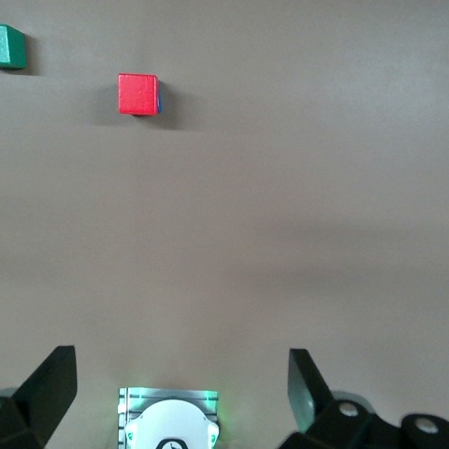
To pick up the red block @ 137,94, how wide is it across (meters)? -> That'd be about 0.054 meters.
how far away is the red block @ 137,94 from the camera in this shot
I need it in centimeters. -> That's 47.6 centimeters.
